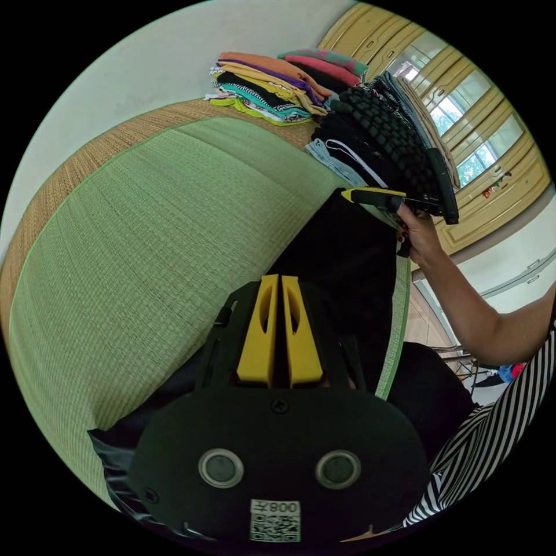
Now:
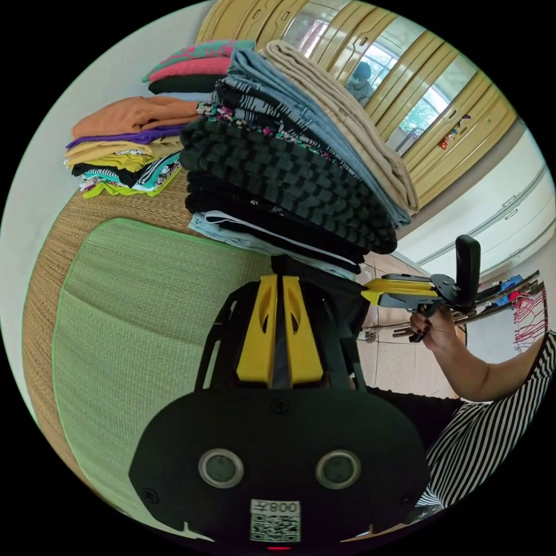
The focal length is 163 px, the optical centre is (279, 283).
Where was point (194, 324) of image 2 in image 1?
[300, 187]
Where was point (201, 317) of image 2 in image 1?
[306, 187]
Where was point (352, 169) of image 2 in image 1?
[425, 144]
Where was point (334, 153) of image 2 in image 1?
[418, 132]
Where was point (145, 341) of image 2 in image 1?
[248, 175]
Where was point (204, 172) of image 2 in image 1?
[347, 114]
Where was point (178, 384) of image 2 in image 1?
[264, 212]
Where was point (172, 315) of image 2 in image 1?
[282, 174]
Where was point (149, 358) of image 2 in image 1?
[245, 185]
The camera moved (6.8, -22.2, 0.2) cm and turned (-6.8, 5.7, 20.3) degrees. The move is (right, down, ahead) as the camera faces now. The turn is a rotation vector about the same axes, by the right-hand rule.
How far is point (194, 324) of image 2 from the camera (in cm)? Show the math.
In image 1: (300, 187)
Lens distortion: too large to triangulate
Depth ~ 19.9 cm
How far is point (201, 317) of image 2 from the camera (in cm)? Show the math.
In image 1: (306, 187)
Lens distortion: too large to triangulate
Depth ~ 20.5 cm
